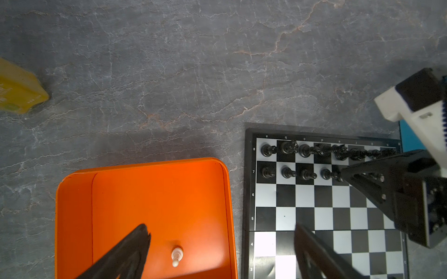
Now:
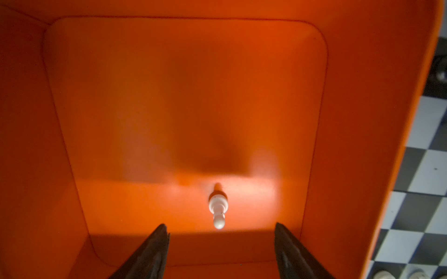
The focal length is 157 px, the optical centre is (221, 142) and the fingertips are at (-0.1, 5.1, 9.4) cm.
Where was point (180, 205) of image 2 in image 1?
[154, 257]
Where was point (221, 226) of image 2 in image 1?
[176, 265]
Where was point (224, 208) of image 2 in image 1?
[180, 255]
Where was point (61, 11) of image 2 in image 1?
[103, 169]
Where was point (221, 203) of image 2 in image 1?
[178, 252]
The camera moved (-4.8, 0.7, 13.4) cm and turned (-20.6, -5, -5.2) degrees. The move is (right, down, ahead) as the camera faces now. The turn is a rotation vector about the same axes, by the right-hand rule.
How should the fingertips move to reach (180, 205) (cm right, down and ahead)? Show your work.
Match in image 1: (154, 257)
Lens distortion: small, but non-square pixels can throw off triangulation
Depth: about 12.8 cm
Right of the camera: about -3.4 cm
Down from the camera: about 4.9 cm
From the fingertips = (right, down, depth) - fingertips = (-3.4, 4.9, 12.8) - (-0.1, 5.1, 9.4) = (-3.3, -0.2, 3.4) cm
Between the fingers? no
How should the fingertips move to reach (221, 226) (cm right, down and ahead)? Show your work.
Match in image 1: (176, 265)
Lens distortion: small, but non-square pixels can throw off triangulation
Depth: about 10.7 cm
Right of the camera: about 0.0 cm
Down from the camera: about 5.4 cm
From the fingertips = (right, down, depth) - fingertips = (0.0, 5.4, 10.7) - (-0.1, 5.1, 9.4) = (0.1, 0.3, 1.3) cm
Between the fingers? maybe
